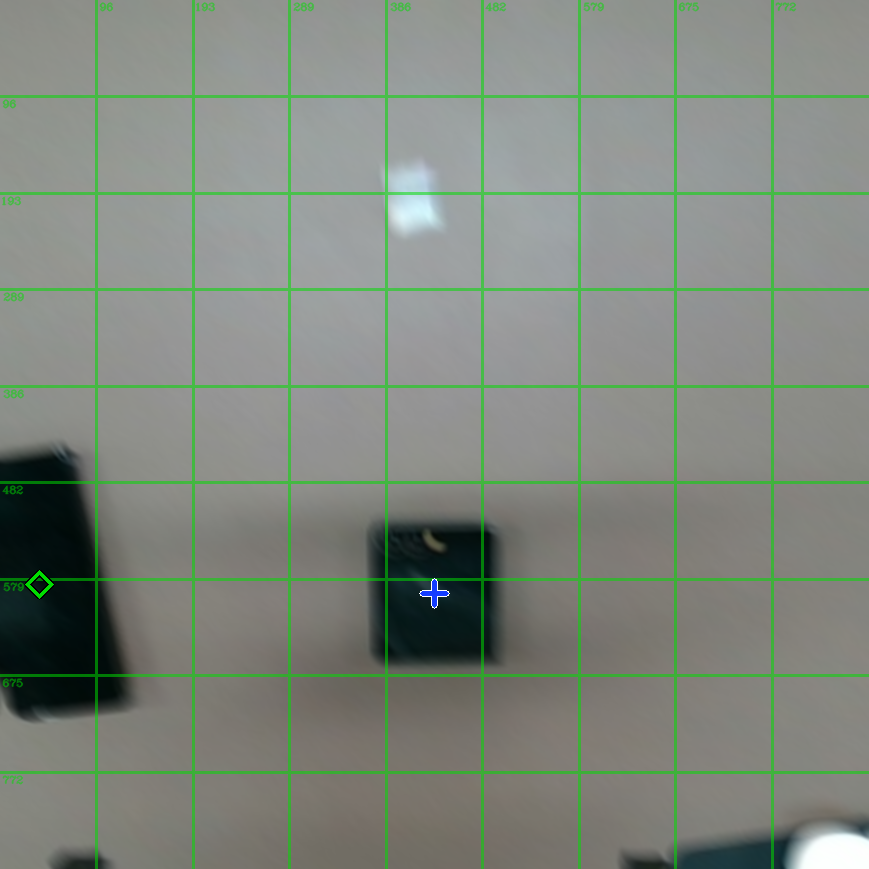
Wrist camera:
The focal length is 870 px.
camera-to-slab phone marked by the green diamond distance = 50.8cm
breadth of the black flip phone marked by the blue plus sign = 7.1cm
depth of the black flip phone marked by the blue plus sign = 50.3cm
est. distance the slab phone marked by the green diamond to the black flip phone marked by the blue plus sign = 23.1cm
